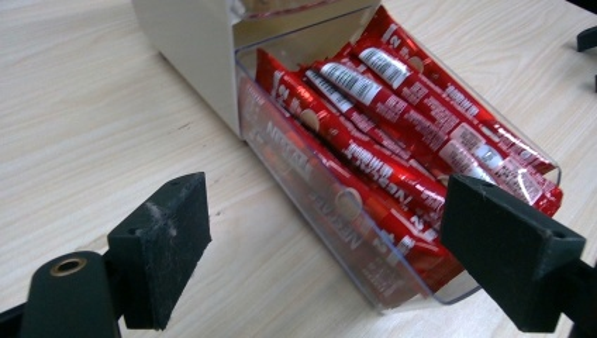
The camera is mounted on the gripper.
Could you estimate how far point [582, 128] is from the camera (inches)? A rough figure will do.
11 in
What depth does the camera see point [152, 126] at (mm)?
236 mm
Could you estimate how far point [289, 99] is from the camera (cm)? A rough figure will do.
17 cm
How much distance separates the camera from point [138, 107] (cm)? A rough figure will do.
25 cm
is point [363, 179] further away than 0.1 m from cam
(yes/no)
yes
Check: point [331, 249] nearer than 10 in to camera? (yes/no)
yes
